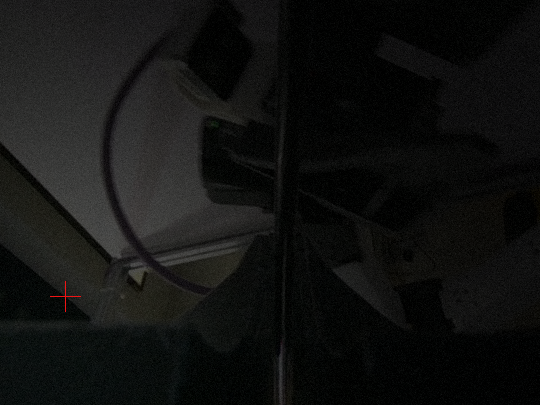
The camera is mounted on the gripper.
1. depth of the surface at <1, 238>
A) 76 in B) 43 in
A
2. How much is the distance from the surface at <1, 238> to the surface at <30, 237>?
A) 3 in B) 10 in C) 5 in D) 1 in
C
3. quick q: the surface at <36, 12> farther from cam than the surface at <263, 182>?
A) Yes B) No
A
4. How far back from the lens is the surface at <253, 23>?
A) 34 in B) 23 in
B
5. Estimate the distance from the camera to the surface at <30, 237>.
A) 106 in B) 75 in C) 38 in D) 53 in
B
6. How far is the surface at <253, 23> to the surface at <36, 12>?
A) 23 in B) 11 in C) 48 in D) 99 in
B
